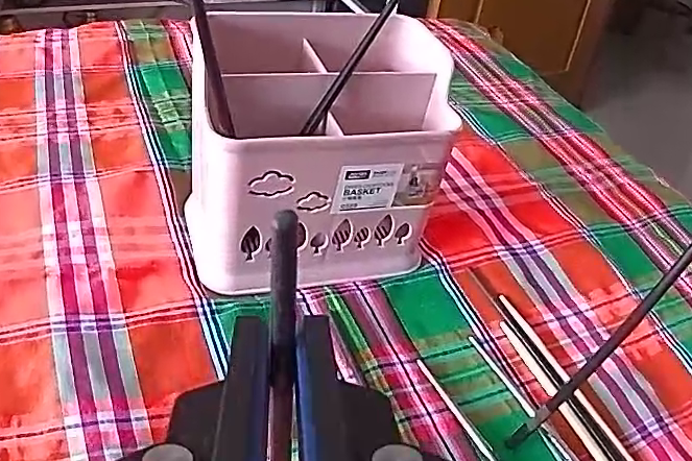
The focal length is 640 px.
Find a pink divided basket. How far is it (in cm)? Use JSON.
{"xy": [359, 185], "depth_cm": 36.6}
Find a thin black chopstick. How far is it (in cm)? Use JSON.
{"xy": [319, 114], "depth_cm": 37.2}
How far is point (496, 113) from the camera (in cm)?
61.5
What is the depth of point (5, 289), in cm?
35.5
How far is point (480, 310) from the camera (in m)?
0.396
